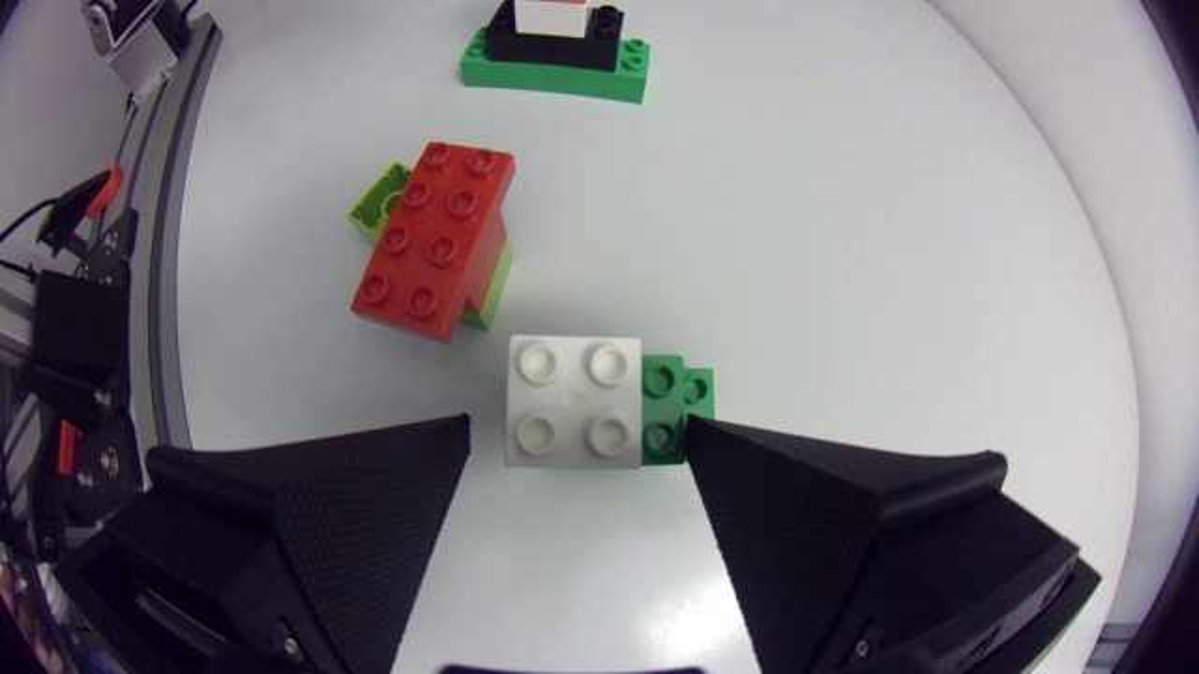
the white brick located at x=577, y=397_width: 3.2 centimetres
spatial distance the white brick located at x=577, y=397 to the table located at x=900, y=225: 21.2 centimetres
